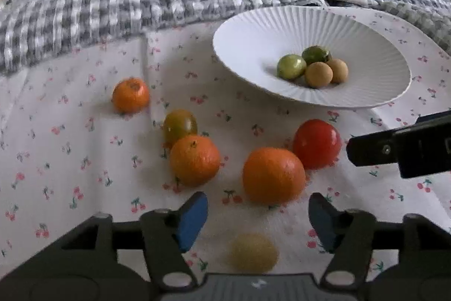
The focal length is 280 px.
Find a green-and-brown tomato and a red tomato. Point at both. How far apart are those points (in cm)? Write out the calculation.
Green-and-brown tomato: pixel (180, 126), depth ~ 21.5 cm
Red tomato: pixel (317, 143), depth ~ 20.4 cm
Difference across the image ~ 10.6 cm
Depth difference = 21.5 - 20.4 = 1.1 cm
Straight-line distance = sqrt(difference across the image**2 + depth difference**2) = sqrt(10.6**2 + 1.1**2) = 10.7 cm
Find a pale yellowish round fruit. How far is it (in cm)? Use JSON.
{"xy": [255, 253], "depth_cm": 14.6}
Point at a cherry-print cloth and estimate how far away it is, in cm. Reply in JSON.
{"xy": [57, 173], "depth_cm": 19.4}
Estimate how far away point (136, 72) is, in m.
0.296
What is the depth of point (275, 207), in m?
0.192
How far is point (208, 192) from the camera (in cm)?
19.8
